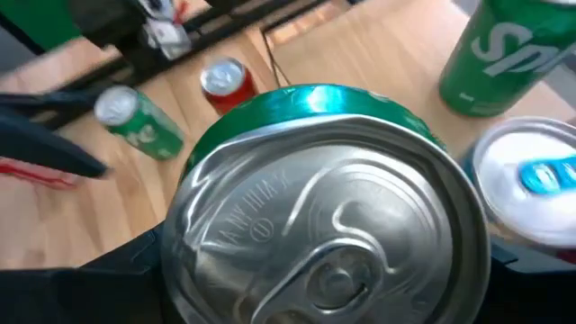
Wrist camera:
> Which would a vertical shutter slit moving right-to-left across the frame expose first, the red can at (x=229, y=88) or the green can at (x=517, y=40)? Format: JSON
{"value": "the green can"}
> If someone said the green can at (x=517, y=40) is farther from the camera than the red can at (x=229, y=88), would they be right or wrong? Format: JSON
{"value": "wrong"}
> If the camera had to dodge the green can at (x=517, y=40), which way should it dodge, right or left? Format: JSON
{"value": "left"}
